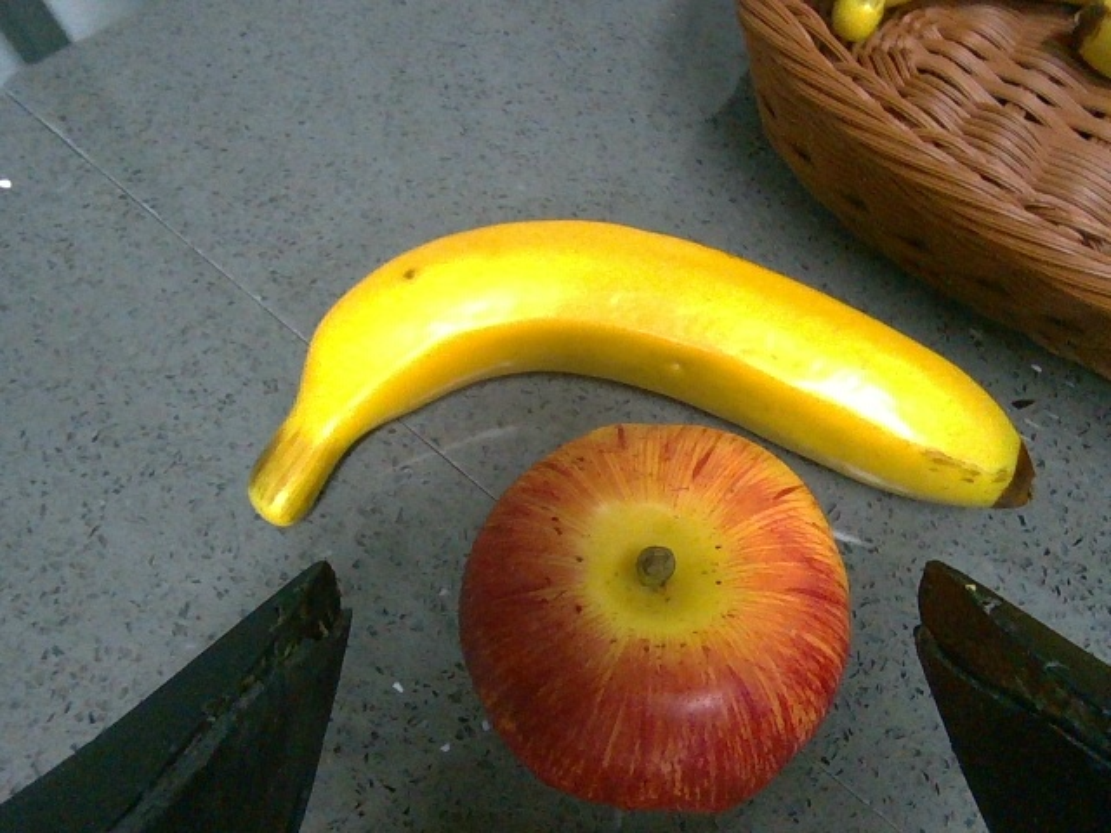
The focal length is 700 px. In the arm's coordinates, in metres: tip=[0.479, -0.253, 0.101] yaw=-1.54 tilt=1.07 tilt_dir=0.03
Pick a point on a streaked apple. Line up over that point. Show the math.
Streaked apple: at (653, 616)
Spot straight below the gripper: (612, 584)
Error right in the image: about 0.006 m
Error up in the image: about -0.005 m
Image right, in the arm's axes = (cos(yaw), sin(yaw)) = (cos(-1.54), sin(-1.54)) = (0.031, -1.000)
Image up, in the arm's axes = (-sin(yaw), cos(yaw)) = (1.000, 0.031)
Move = error right * image right + error up * image up = 0.006 * (0.031, -1.000) + (-0.005) * (1.000, 0.031) = (-0.005, -0.006) m
Goal = tip + move = (0.479, -0.253) + (-0.005, -0.006) = (0.474, -0.259) m
Distance to move = sqrt((-0.005)^2 + (-0.006)^2) = 0.008 m
Lined up to begin with (within 0.02 m)? 0.008 < 0.02, so yes
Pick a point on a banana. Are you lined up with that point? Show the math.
Banana: at (660, 358)
Spot straight below the gripper: (612, 584)
Error right in the image: about 0.017 m
Error up in the image: about 0.073 m
Image right, in the arm's axes = (cos(yaw), sin(yaw)) = (cos(-1.54), sin(-1.54)) = (0.031, -1.000)
Image up, in the arm's axes = (-sin(yaw), cos(yaw)) = (1.000, 0.031)
Move = error right * image right + error up * image up = 0.017 * (0.031, -1.000) + 0.073 * (1.000, 0.031) = (0.074, -0.015) m
Goal = tip + move = (0.479, -0.253) + (0.074, -0.015) = (0.553, -0.268) m
Distance to move = sqrt(0.074^2 + (-0.015)^2) = 0.076 m
Lined up (within 0.02 m)? 0.076 >= 0.02, so no
